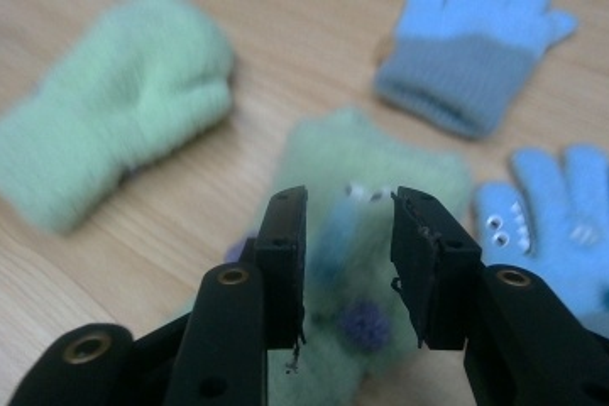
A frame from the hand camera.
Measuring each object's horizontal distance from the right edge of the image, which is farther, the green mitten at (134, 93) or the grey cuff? The green mitten
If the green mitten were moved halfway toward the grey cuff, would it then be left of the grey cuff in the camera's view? Yes
